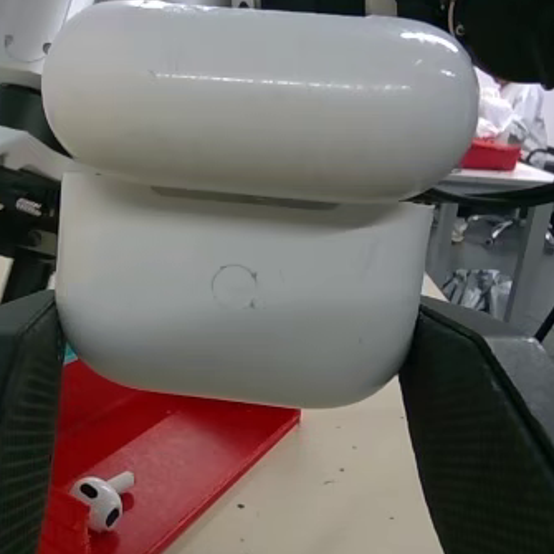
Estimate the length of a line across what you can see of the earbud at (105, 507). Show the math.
Actual size ≈ 1.7 cm
Edge pixels: (102, 480), (108, 529)
Size in pixels = √((108 − 102)² + (529 − 480)²) = 49 px
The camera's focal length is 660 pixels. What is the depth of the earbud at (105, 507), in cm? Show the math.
Distance = focal length × actual size / size in pixels = 660 × 1.7 / 49 = 22.9 cm
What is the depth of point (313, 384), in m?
0.087
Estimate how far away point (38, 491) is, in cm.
8.0
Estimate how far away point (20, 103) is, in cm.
23.9
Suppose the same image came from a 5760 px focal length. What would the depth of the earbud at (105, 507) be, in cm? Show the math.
Distance = focal length × actual size / size in pixels = 5760 × 1.7 / 49 = 199.8 cm
